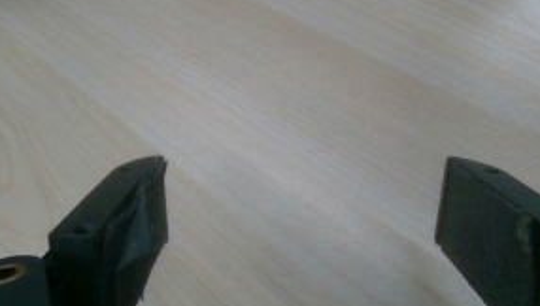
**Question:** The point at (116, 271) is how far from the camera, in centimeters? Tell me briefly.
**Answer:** 6.8 cm, roughly.

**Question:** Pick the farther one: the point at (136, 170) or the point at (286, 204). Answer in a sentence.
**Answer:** The point at (286, 204), it's more distant.

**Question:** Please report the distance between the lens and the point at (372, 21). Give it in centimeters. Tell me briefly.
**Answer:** 17.1 cm from the camera.

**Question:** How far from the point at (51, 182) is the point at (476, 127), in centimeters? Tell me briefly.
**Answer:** Just about 15.6 cm.

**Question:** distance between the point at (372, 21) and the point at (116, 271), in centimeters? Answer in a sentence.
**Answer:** I'd say 14.4 cm.

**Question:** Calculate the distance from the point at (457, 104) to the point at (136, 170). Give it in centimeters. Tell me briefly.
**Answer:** About 11.5 cm, straight-line.

